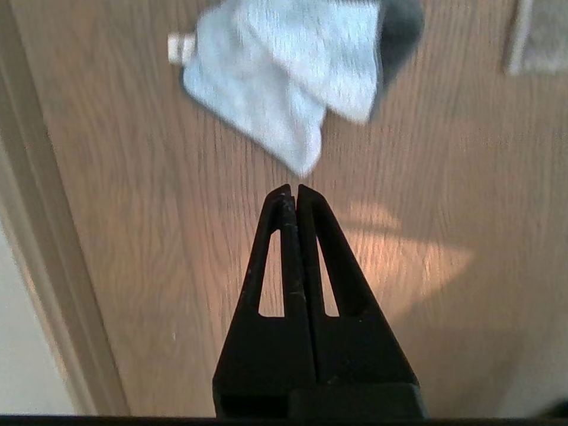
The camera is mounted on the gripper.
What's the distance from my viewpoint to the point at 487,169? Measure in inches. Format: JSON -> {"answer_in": 14.0}
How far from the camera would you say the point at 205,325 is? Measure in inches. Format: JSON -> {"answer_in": 18.0}
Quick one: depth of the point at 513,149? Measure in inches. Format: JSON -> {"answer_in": 13.7}
